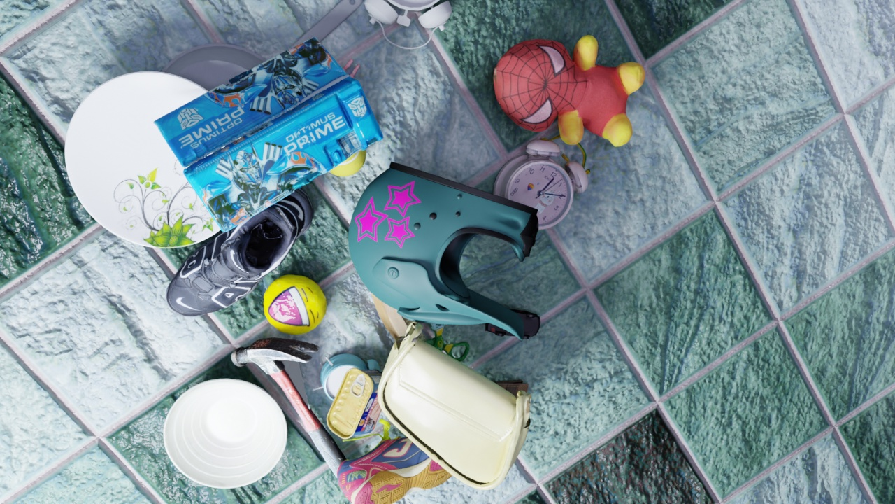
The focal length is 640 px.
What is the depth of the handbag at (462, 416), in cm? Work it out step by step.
Opposite edges: (384, 367), (520, 449)
Actual span ≈ 22.5 cm
Span in pixels = √((520 - 384)² + (449 - 367)²) = 159 px
Distance = focal length × actual span / span in pixels = 640 × 22.5 / 159 = 90.6 cm
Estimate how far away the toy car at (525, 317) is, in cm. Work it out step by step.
Opposite edges: (485, 324), (539, 329)
Actual span ≈ 8.5 cm
Span in pixels = √((539 - 485)² + (329 - 324)²) = 54 px
Distance = focal length × actual span / span in pixels = 640 × 8.5 / 54 = 100.7 cm
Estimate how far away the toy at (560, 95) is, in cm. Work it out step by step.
Opposite edges: (492, 80), (644, 80)
Actual span ≈ 21.5 cm
Span in pixels = 644 - 492 = 152 px
Distance = focal length × actual span / span in pixels = 640 × 21.5 / 152 = 90.5 cm
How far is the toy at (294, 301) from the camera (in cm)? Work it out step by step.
Opposite edges: (263, 304), (326, 304)
Actual span ≈ 9.5 cm
Span in pixels = 326 - 263 = 63 px
Distance = focal length × actual span / span in pixels = 640 × 9.5 / 63 = 96.5 cm
